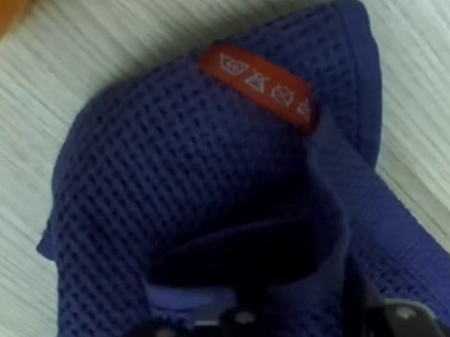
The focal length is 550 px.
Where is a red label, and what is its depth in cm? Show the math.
Position in the image: (260, 86)
Edge pixels: (209, 49), (314, 113)
Span in the image = √((314 - 209)² + (113 - 49)²) = 123 px
Physical span ≈ 3.7 cm
Distance from the camera = focal length · physical span / span in the image = 550 · 3.7 / 123 = 16.5 cm
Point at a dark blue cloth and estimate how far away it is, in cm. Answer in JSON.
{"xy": [159, 192], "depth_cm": 18.1}
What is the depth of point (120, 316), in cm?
18.3
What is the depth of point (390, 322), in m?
0.121
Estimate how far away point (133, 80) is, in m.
0.178
